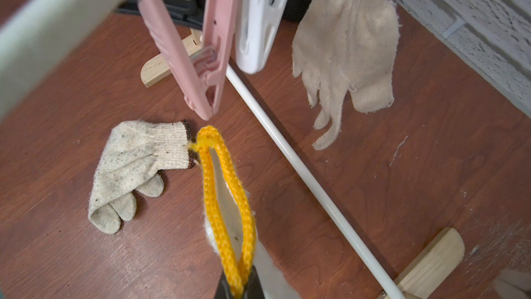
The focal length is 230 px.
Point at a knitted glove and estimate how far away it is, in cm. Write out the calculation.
Position in the image: (145, 147)
Edges: (108, 140), (159, 195)
Span in the image = √((159 − 108)² + (195 − 140)²) = 75 px
True span ≈ 9.5 cm
Distance = focal length × true span ÷ span in the image = 230 × 9.5 ÷ 75 = 29.1 cm
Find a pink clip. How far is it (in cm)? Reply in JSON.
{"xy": [217, 22], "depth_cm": 11.9}
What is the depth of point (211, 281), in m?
0.288
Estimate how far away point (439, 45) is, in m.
0.363
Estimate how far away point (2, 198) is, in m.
0.318
